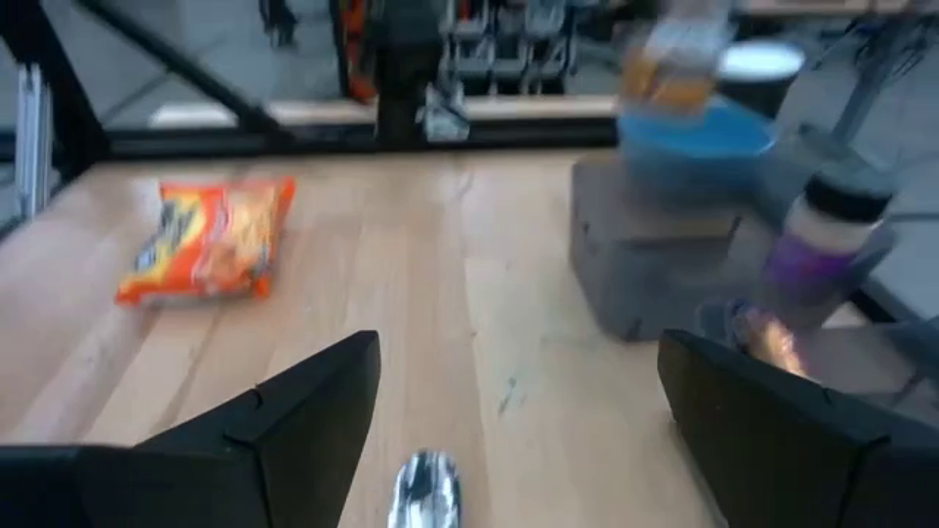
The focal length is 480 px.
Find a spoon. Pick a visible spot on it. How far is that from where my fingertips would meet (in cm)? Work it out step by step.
Where the fingertips would meet: pixel (518, 347), depth ≈ 10.9 cm
Spoon: pixel (426, 484), depth ≈ 23.5 cm
Ahead = object depth - fingertip depth = 23.5 - 10.9 = 12.6 cm
Right of the fingertips ≈ -3.3 cm
Down from the fingertips ≈ 9.0 cm
Total distance = √(ahead² + right² + down²) = √(12.6² + (-3.3)² + 9.0²) = 15.8 cm
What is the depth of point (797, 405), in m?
0.068
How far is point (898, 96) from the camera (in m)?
3.192
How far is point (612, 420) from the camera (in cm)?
29.0
